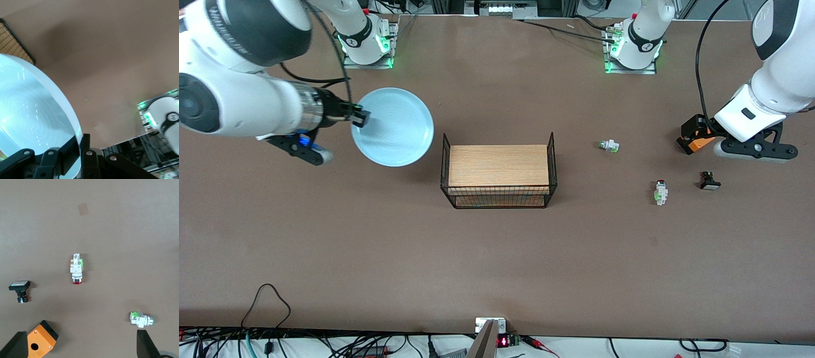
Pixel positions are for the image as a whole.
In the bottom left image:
### the depth at the red button at x=76, y=270? No need to be exact.
49 cm, roughly.

### Shift needed to aim at the red button at x=76, y=270, excluding any forward motion? No need to be exact.
4 cm left and 2 cm up, roughly.

